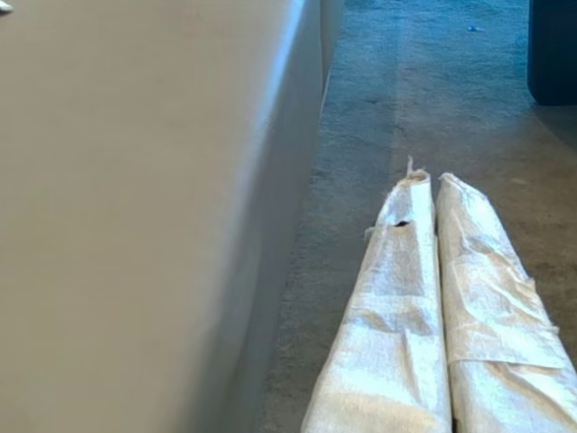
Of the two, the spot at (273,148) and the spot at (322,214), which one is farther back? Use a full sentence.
Out of the spot at (273,148) and the spot at (322,214), the one further from the camera is the spot at (322,214).
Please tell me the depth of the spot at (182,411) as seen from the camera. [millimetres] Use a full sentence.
The camera sees the spot at (182,411) at a depth of 378 millimetres.
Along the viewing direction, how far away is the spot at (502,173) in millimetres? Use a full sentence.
Seen from the camera, the spot at (502,173) lies at a depth of 1163 millimetres.
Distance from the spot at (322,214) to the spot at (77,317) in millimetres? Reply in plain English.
Straight-line distance, the spot at (77,317) to the spot at (322,214): 734 millimetres.
